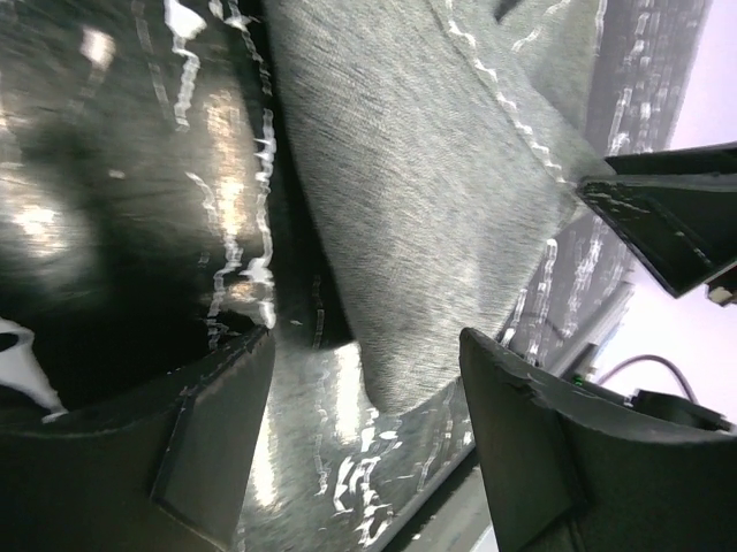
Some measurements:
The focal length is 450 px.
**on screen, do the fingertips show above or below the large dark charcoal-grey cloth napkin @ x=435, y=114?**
below

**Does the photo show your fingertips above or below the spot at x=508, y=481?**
above

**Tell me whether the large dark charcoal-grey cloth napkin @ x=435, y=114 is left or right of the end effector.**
right

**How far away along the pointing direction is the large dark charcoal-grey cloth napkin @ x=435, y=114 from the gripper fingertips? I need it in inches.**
2.5

